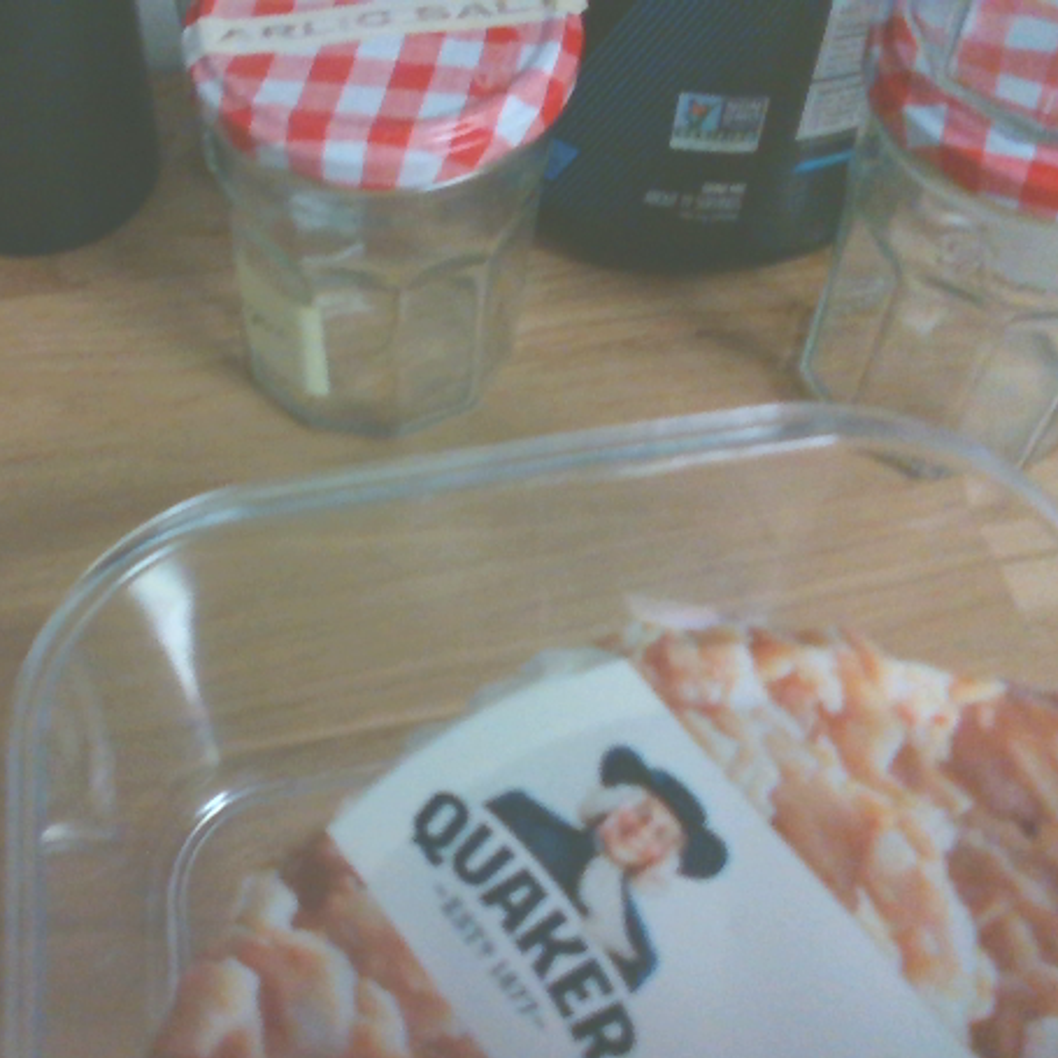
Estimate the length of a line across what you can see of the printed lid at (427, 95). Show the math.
Real span ≈ 8.1 cm
Endpoints: (198, 95), (568, 95)
Span in pixels = 568 - 198 = 370 px
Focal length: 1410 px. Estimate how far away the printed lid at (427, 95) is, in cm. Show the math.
Depth = focal length * real span / span in pixels = 1410 * 8.1 / 370 = 30.9 cm
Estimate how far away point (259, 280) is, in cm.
34.5
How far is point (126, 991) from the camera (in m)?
0.294
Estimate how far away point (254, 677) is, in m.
0.334
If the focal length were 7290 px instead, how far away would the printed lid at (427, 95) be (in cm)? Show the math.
Depth = focal length * real span / span in pixels = 7290 * 8.1 / 370 = 159.6 cm
